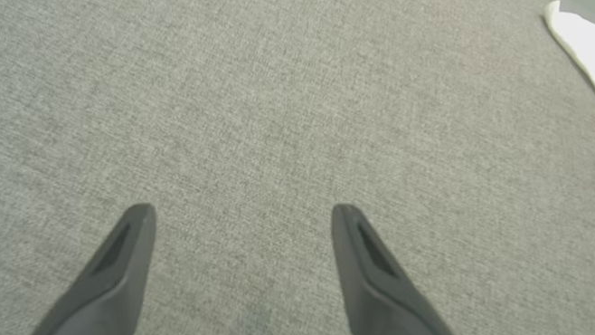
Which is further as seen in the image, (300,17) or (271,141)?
(300,17)

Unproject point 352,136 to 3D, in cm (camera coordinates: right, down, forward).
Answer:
(2.1, -1.3, 18.5)

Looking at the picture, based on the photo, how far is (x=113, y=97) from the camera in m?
0.152

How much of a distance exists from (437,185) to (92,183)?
0.435 ft

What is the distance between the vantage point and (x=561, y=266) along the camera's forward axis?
0.620ft

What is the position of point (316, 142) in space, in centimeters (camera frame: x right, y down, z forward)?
(0.7, -1.0, 17.6)

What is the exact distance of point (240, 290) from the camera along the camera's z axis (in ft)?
0.443

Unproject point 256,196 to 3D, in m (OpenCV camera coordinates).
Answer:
(-0.014, 0.010, 0.154)

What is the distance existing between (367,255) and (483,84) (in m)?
0.183

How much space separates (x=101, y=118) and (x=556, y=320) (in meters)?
0.182

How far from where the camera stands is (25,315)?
10.9cm

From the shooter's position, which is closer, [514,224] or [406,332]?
[406,332]

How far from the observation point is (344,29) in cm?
22.6

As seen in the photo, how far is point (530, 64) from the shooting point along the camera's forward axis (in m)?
0.278

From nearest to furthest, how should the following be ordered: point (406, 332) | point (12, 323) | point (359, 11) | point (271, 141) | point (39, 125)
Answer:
point (406, 332) < point (12, 323) < point (39, 125) < point (271, 141) < point (359, 11)

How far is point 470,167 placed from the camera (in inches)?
7.92

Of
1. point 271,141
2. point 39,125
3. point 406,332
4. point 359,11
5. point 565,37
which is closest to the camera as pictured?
point 406,332

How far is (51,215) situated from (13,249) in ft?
0.049

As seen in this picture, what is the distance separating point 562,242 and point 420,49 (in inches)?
4.40

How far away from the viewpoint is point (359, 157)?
7.09 inches

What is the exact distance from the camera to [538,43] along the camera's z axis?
0.304 meters

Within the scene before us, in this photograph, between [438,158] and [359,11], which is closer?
[438,158]

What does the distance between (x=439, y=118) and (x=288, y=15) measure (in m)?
0.084
